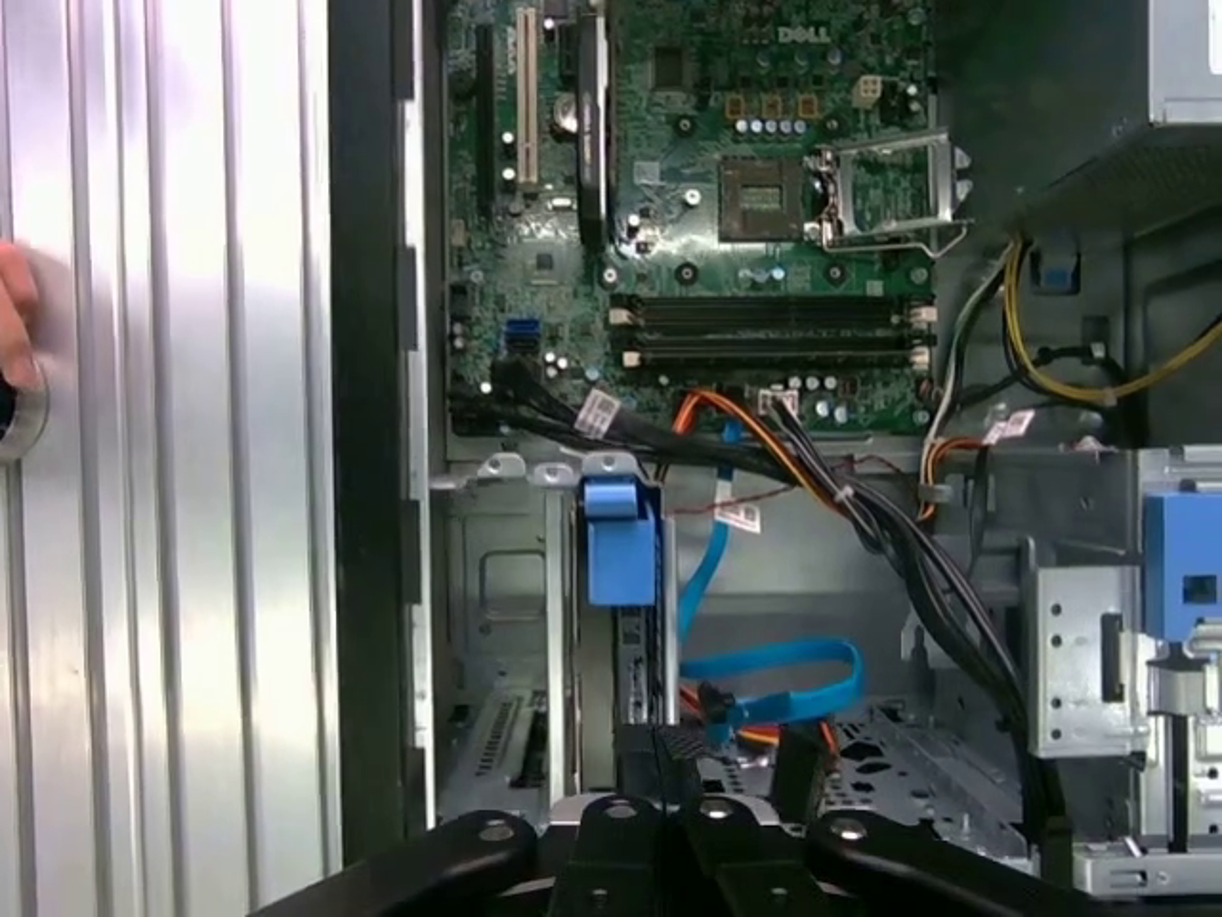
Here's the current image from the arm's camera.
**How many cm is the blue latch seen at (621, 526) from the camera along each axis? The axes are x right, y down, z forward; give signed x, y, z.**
(0.5, 1.9, 23.9)

